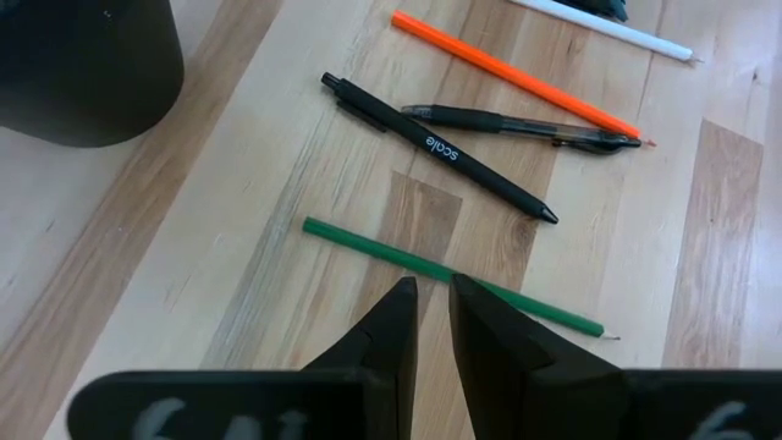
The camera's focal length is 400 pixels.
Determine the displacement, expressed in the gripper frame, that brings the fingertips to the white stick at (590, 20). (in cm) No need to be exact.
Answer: 11 centimetres right; 9 centimetres up; 18 centimetres forward
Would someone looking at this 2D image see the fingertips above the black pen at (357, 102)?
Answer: no
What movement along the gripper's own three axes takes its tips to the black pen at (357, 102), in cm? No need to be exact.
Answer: 3 centimetres left; 4 centimetres up; 12 centimetres forward
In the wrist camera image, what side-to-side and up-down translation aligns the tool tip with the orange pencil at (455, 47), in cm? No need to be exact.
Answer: 2 centimetres right; 7 centimetres up
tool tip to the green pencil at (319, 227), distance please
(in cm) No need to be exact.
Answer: 10 centimetres
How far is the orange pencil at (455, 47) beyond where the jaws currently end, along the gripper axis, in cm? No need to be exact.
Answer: 15 centimetres
